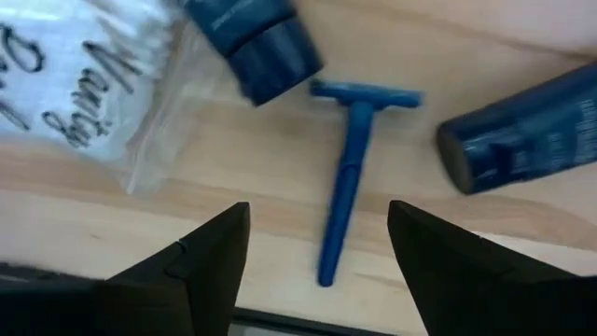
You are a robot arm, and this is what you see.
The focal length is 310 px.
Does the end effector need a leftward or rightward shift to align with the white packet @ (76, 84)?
left
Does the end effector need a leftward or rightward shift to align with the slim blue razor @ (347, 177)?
right
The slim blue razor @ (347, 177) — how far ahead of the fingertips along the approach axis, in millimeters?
30 millimeters
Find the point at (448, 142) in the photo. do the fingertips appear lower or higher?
lower
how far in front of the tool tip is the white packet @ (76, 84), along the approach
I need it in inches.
0.5 inches
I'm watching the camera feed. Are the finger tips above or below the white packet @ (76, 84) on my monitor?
below
